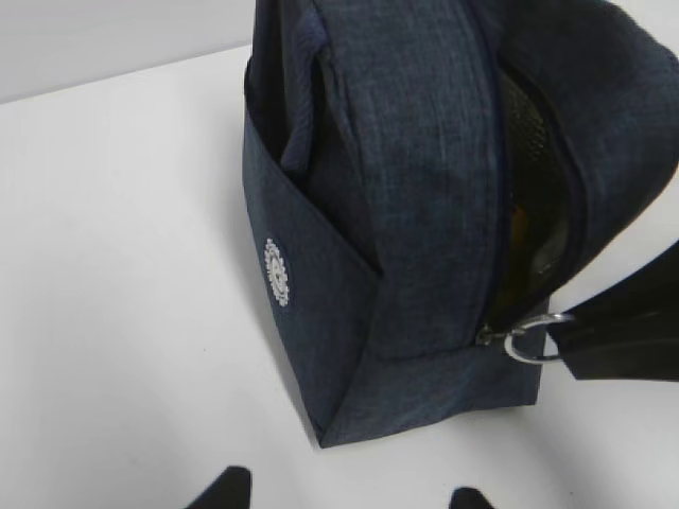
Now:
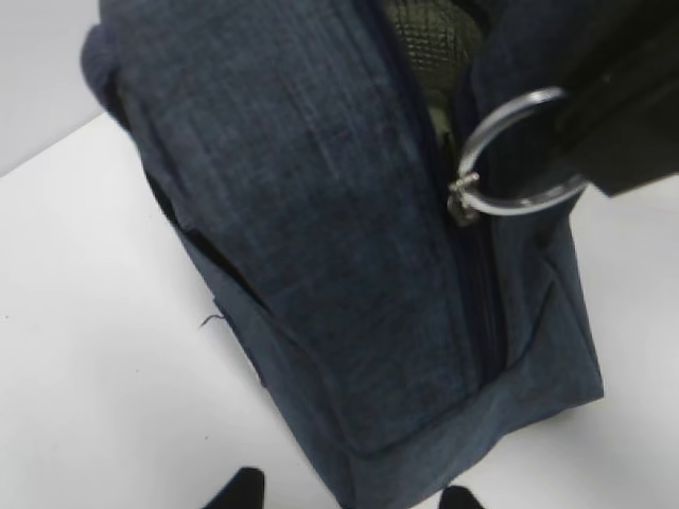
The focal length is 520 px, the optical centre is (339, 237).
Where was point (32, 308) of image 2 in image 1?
[73, 208]
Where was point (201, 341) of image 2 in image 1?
[224, 276]
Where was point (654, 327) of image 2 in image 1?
hidden
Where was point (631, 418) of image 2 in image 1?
[554, 428]
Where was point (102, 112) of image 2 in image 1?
[166, 63]
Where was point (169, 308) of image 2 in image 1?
[196, 243]
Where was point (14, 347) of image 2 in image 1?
[51, 236]
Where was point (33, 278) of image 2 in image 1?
[78, 184]
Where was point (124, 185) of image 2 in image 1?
[176, 131]
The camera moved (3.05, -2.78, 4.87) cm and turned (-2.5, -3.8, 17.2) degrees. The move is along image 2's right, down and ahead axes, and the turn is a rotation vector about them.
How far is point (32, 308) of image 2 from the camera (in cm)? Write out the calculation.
In image 1: (73, 208)
Lens distortion: small
Without the rotation = (73, 208) rotated by (2.5, 3.8, -17.2) degrees = (115, 259)
Shift in x = 115 - 32 = 83 px
Pixels from centre = 115 - 339 = -224 px
Depth = (focal length * move right - pixels from centre * move ahead) / shift = (520 * 3.05 - (-224) * 4.87) / 83 = (1586 - (-1090.88)) / 83 = 2676.88 / 83 = 32.3 cm
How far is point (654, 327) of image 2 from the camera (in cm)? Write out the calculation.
In image 1: hidden, so can't triangulate
Depth by eye ≈ 24.2 cm
